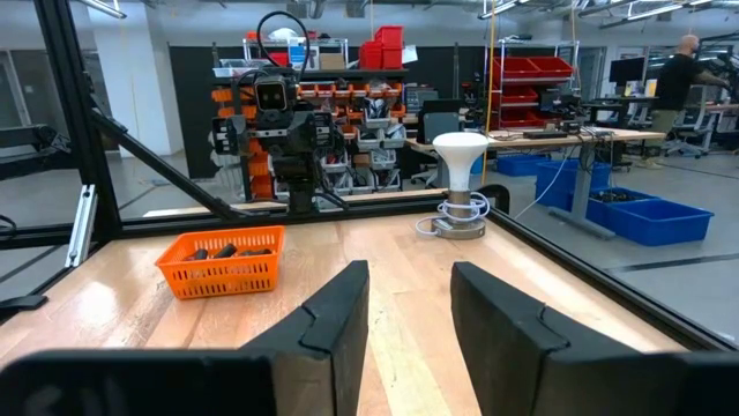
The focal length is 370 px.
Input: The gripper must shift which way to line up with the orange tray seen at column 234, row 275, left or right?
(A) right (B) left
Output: B
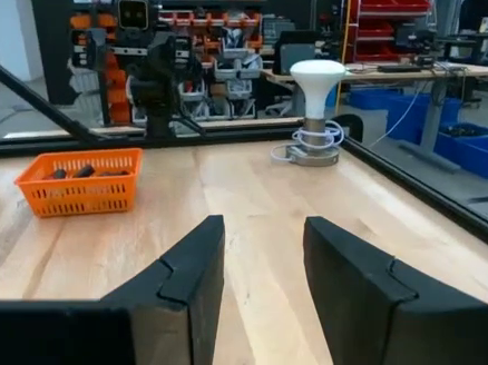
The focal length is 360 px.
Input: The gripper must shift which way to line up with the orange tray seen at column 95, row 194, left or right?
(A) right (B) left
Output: B
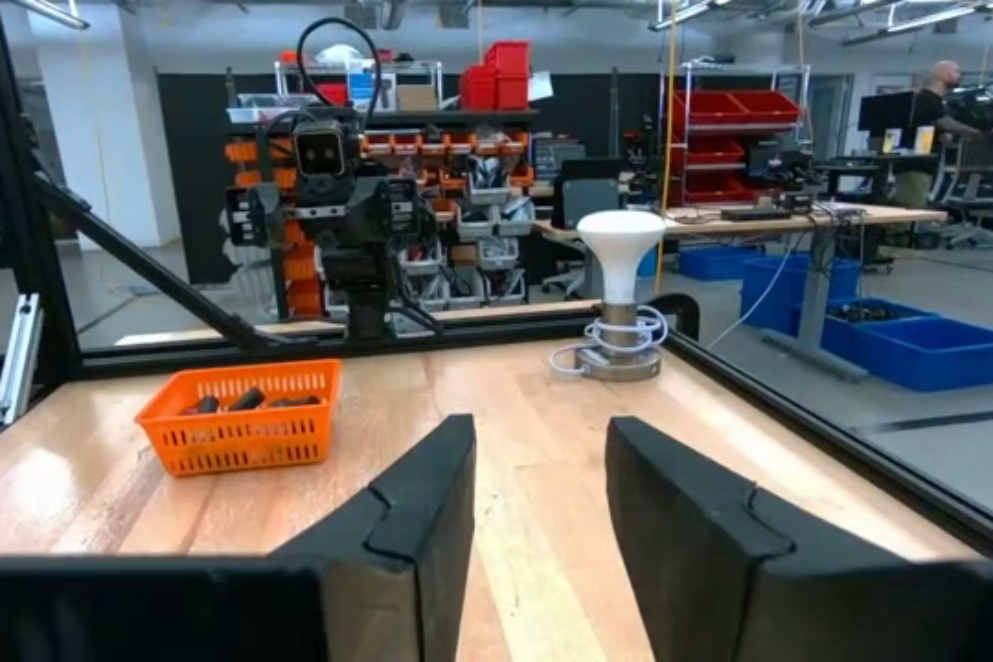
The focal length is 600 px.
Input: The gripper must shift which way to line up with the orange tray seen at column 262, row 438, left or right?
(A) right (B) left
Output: B
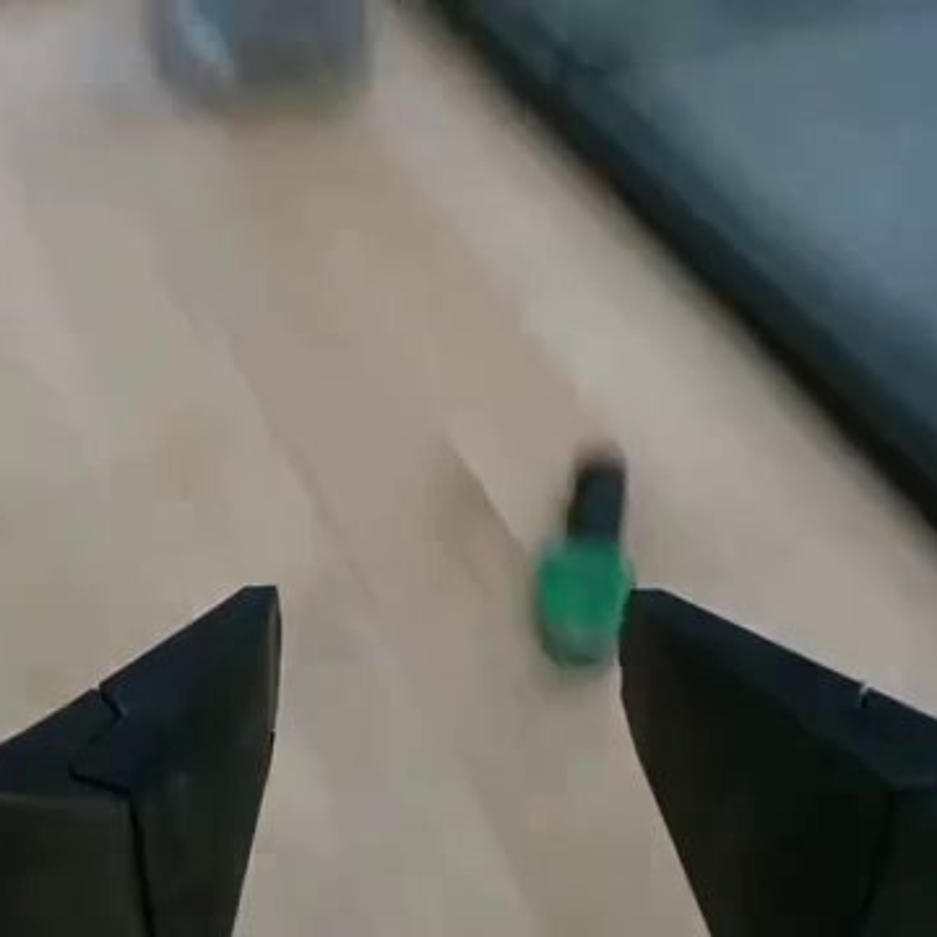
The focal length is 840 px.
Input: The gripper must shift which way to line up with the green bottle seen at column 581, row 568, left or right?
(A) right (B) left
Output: A
